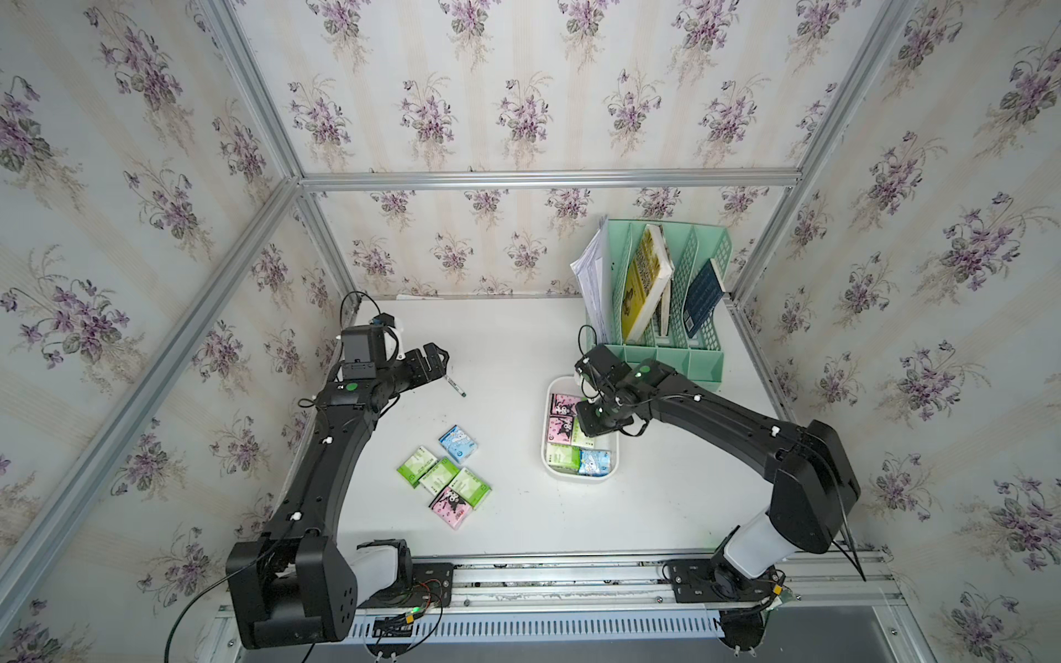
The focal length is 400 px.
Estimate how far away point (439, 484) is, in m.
0.845
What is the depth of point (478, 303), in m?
1.259
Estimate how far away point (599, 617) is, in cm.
72.3
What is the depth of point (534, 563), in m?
0.782
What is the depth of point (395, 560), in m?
0.642
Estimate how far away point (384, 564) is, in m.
0.613
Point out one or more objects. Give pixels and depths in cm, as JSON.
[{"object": "yellow book", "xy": [638, 309], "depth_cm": 101.0}, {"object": "dark blue notebook", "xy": [699, 304], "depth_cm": 108.7}, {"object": "thin book in organizer", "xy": [665, 309], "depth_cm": 105.5}, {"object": "aluminium mounting rail", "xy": [817, 579], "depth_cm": 77.0}]
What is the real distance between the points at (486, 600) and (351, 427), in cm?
45.9
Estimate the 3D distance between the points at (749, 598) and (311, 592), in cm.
73.2
